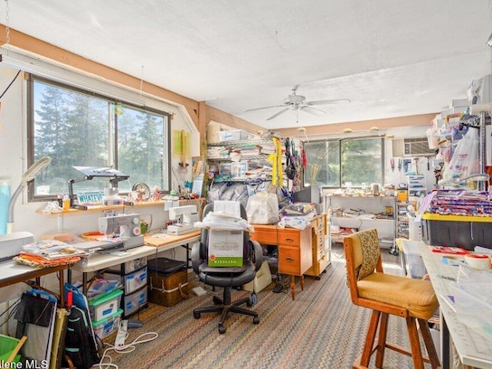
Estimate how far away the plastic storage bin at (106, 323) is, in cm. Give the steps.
Edge pixels: (92, 326), (122, 312)
Real size ≈ 26.6 cm
Size in the image = √((122 − 92)² + (326 − 312)²) = 33 px
Focal length ≈ 280 px
Depth = focal length × real size / size in the image = 280 × 26.6 / 33 = 225.7 cm
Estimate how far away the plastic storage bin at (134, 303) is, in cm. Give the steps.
Edge pixels: (146, 285), (124, 316)
Real size ≈ 35.9 cm
Size in the image = √((146 − 124)² + (316 − 285)²) = 38 px
Depth = focal length × real size / size in the image = 280 × 35.9 / 38 = 264.5 cm
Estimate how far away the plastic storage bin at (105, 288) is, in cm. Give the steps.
Edge pixels: (86, 293), (120, 283)
Real size ≈ 30.3 cm
Size in the image = √((120 − 86)² + (293 − 283)²) = 35 px
Depth = focal length × real size / size in the image = 280 × 30.3 / 35 = 242.4 cm
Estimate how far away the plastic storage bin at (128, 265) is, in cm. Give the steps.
Edge pixels: (107, 271), (147, 259)
Real size ≈ 41.2 cm
Size in the image = √((147 − 107)² + (271 − 259)²) = 42 px
Depth = focal length × real size / size in the image = 280 × 41.2 / 42 = 274.7 cm
